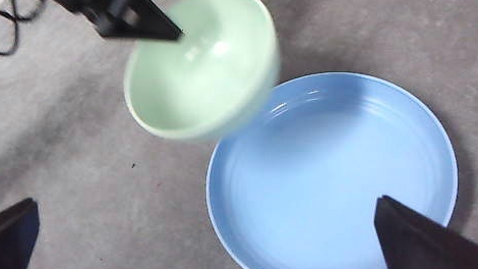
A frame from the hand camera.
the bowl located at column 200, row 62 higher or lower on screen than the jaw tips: higher
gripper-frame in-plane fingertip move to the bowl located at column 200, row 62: left 0.6 centimeters and down 5.3 centimeters
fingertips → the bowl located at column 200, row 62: 32.7 centimeters
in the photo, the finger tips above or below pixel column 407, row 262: above
